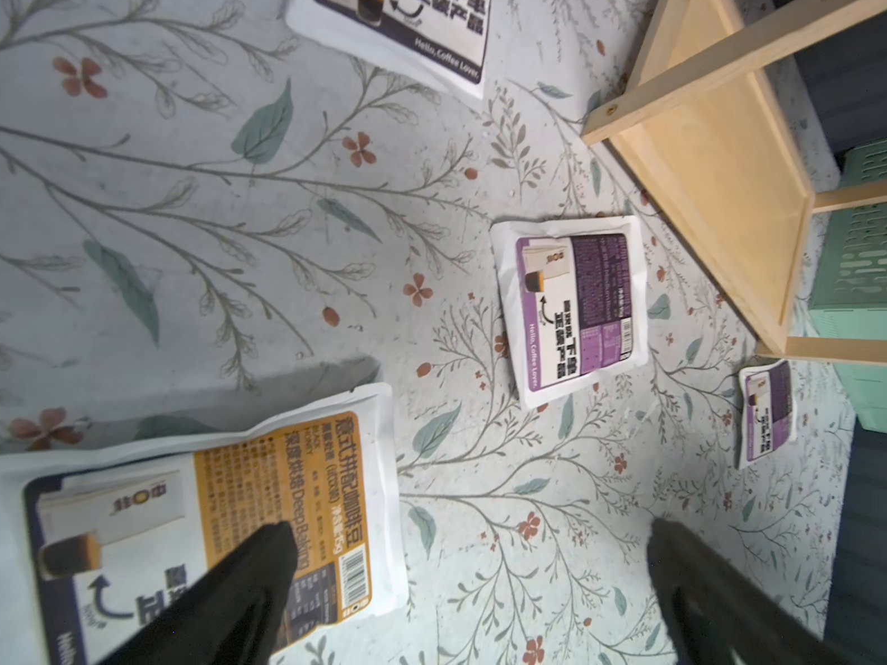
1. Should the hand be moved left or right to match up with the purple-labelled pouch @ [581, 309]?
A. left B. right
B
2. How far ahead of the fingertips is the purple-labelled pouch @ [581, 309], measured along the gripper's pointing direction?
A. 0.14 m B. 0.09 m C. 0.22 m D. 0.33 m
A
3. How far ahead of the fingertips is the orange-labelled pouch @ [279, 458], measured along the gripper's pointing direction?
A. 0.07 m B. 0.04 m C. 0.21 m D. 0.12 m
B
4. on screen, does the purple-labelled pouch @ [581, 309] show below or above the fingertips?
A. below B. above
B
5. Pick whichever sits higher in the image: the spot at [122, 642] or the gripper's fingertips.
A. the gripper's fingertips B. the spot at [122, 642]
A
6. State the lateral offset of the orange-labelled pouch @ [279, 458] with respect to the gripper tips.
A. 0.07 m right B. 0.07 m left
B
